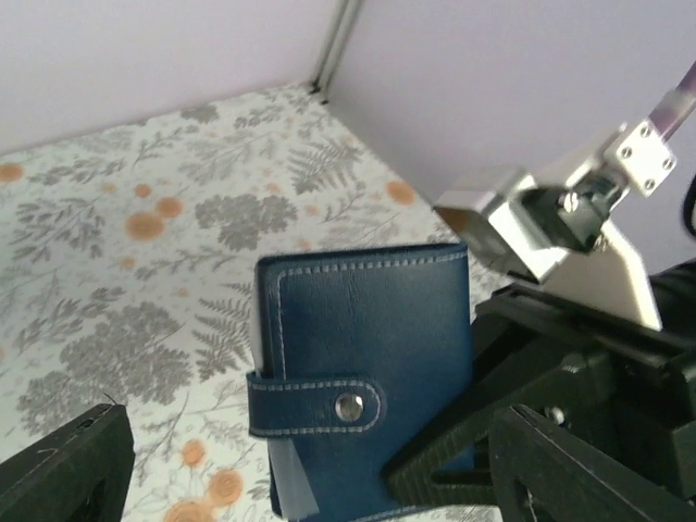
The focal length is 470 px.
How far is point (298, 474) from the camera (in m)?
0.17
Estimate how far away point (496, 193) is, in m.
0.17
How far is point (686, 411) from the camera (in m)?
0.14
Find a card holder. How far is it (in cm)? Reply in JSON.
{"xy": [371, 348], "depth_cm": 16.7}
